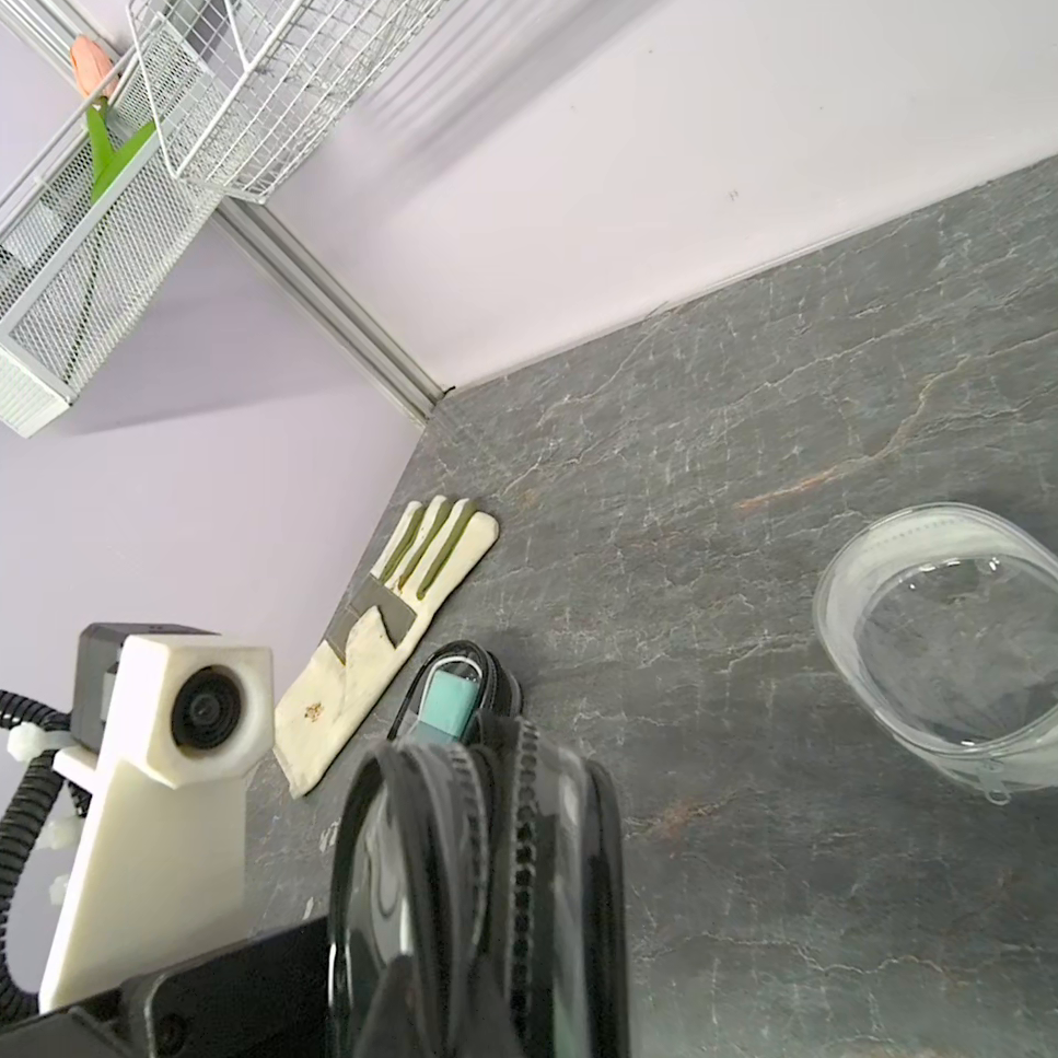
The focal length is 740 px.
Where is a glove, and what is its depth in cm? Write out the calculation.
Pixel: (440, 541)
Endpoints: (277, 760), (469, 500)
Span in the image = sqrt((469 - 277)^2 + (760 - 500)^2) = 323 px
Real span ≈ 26.0 cm
Depth = focal length * real span / span in the image = 740 * 26.0 / 323 = 59.6 cm
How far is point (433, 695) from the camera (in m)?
0.459
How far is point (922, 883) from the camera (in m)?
0.259
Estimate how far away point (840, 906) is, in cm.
27.3
